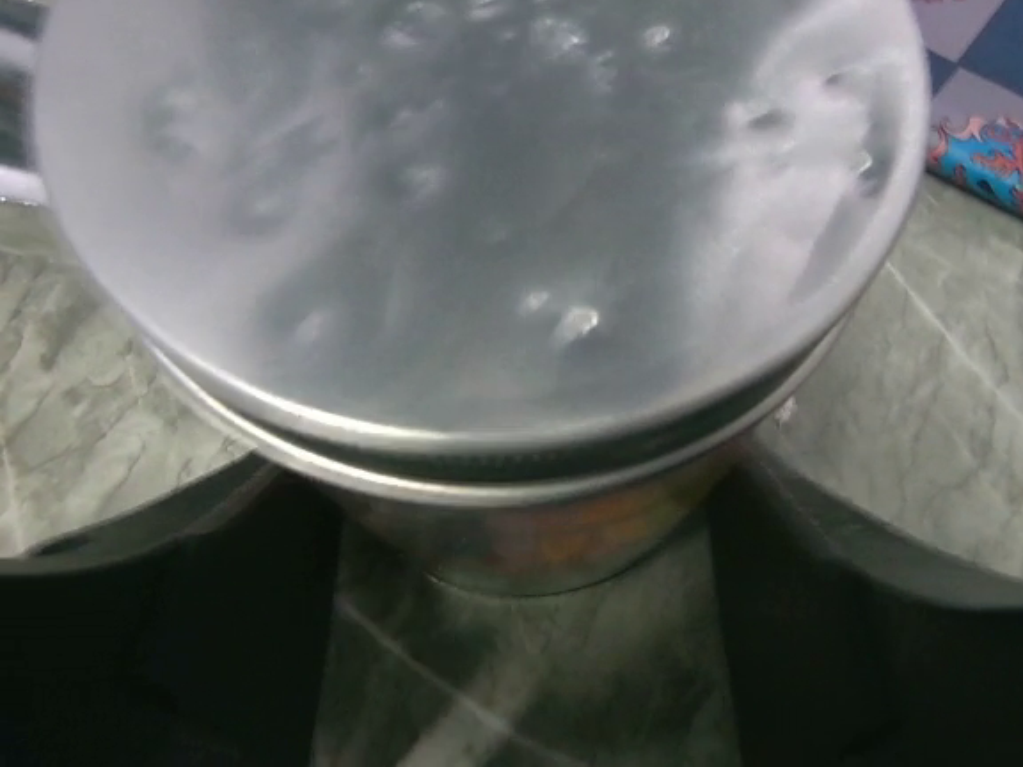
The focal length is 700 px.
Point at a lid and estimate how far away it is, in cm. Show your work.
Pixel: (439, 181)
Endpoints: (48, 184), (913, 184)
Apparent size = 913 − 48 = 865 px
Actual size ≈ 8.1 cm
Distance = focal length × actual size / apparent size = 700 × 8.1 / 865 = 6.6 cm
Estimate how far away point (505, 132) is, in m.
0.069
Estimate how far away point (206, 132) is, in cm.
6.8
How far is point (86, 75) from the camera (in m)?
0.068
